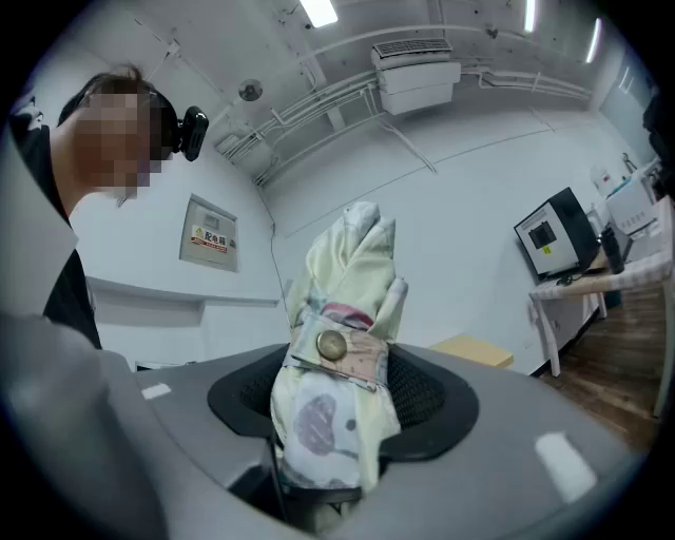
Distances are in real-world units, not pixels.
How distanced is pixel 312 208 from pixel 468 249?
4.836 feet

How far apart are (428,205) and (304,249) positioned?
1.204 meters

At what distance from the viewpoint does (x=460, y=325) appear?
0.936m

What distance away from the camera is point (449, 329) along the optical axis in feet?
3.145

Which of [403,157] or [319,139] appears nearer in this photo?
[403,157]

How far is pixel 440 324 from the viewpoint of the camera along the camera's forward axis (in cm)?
99.2

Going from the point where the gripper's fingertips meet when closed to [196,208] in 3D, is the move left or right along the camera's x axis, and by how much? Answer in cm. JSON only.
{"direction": "left", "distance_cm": 107.2}

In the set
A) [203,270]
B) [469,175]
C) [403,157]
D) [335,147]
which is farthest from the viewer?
[335,147]

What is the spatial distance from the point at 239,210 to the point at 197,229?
539 mm

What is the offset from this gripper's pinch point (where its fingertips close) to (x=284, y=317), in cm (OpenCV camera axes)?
(-51.0, 42.7, 129.7)

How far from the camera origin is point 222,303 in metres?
0.927

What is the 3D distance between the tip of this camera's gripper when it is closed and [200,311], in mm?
1104

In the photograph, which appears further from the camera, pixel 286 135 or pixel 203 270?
pixel 286 135

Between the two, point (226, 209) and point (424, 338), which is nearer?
point (424, 338)

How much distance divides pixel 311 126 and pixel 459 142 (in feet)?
5.488

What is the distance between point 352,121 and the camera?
1560mm

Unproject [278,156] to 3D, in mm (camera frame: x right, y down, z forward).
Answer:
(-733, -1331, 1634)

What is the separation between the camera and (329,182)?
1.592m

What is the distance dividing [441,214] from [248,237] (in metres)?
1.688

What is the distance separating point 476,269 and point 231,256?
185.9 centimetres

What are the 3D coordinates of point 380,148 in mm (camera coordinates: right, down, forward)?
(445, -1302, 1487)

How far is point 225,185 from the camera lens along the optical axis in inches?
49.49

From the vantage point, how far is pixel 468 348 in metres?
0.656

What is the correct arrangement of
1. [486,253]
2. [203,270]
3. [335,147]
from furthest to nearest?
[335,147]
[486,253]
[203,270]

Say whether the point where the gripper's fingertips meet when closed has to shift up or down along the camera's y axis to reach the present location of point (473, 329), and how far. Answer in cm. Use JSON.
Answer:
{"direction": "down", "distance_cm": 39.4}

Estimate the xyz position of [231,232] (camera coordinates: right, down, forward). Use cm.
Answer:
(-91.4, -28.8, 118.2)

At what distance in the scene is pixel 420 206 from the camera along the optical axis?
122.8 cm
